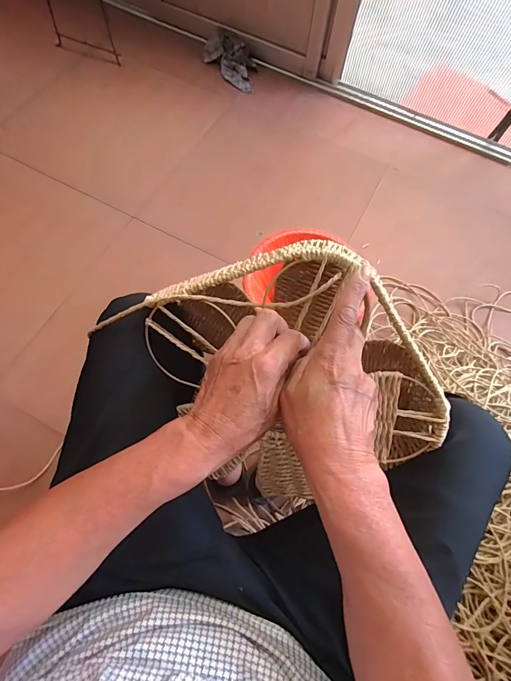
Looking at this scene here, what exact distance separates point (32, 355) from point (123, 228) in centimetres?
43.2

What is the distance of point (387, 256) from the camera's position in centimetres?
104.7

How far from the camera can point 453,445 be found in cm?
39.2

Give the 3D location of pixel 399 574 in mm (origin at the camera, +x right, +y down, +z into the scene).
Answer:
(108, 177, 272)

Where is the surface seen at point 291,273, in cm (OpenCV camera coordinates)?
(4.7, -8.7, 46.9)

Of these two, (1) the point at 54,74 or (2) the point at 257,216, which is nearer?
(2) the point at 257,216

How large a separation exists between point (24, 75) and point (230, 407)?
5.357 feet

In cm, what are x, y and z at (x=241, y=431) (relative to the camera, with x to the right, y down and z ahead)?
(-1.2, 8.0, 31.7)

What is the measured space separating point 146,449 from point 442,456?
31.0 centimetres

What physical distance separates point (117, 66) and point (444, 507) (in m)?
1.664

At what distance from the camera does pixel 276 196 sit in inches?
44.36

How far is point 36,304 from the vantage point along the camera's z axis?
3.075 ft

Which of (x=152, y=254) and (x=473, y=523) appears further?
(x=152, y=254)

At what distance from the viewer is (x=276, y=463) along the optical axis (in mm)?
460

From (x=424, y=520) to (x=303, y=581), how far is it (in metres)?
0.159

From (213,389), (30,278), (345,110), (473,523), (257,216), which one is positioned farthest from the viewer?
(345,110)

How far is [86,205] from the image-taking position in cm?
106.1

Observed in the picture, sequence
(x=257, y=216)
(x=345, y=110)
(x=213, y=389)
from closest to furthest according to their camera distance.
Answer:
(x=213, y=389)
(x=257, y=216)
(x=345, y=110)

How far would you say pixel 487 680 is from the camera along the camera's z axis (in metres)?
0.608

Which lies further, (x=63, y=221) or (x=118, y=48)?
(x=118, y=48)

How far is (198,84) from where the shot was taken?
1259 mm

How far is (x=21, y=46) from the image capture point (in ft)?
4.341

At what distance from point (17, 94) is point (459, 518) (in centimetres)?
174.5
